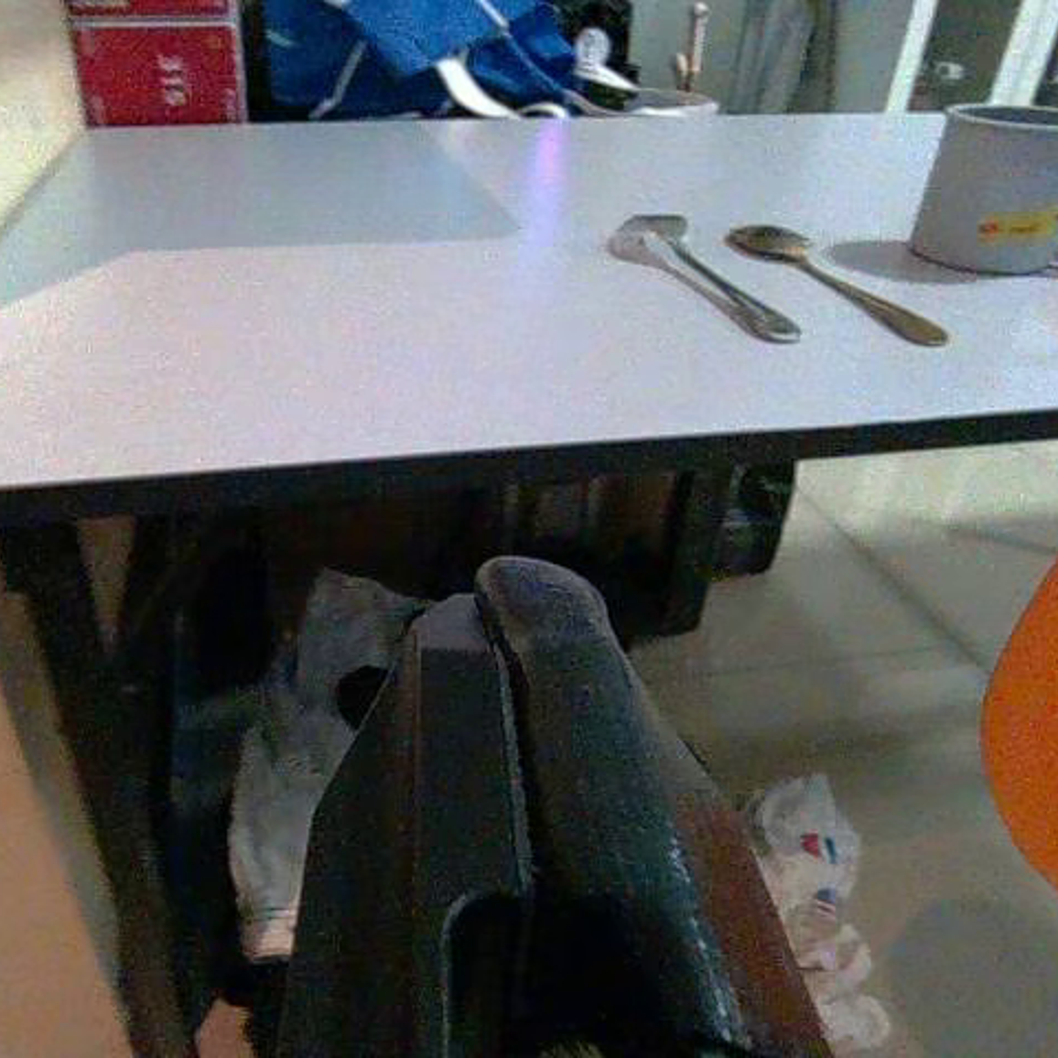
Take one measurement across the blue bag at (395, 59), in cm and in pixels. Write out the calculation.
Real span ≈ 35.8 cm
Opposite edges: (270, 59), (571, 59)
Span in pixels = 571 - 270 = 301 px
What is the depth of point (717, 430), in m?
0.34
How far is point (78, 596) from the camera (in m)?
0.38
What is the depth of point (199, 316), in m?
0.43
